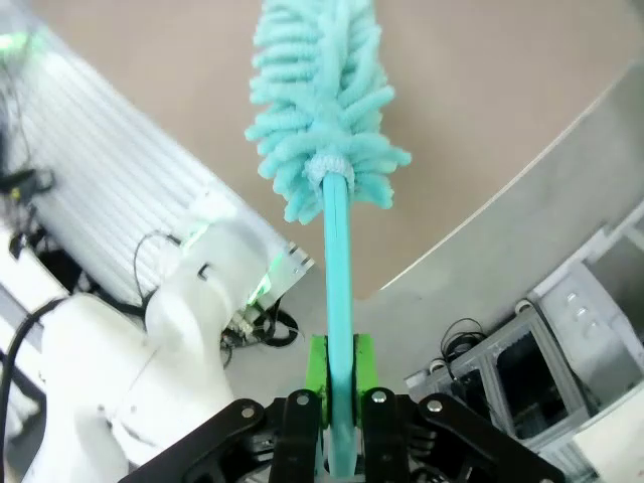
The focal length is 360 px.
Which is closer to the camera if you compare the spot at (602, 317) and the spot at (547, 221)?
From the camera's viewpoint, the closer of the spot at (602, 317) and the spot at (547, 221) is the spot at (602, 317).
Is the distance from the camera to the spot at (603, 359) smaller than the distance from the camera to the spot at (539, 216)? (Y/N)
Y
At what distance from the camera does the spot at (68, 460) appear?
From the lens, the spot at (68, 460) is about 10 in away.
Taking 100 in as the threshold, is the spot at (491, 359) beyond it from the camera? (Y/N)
N
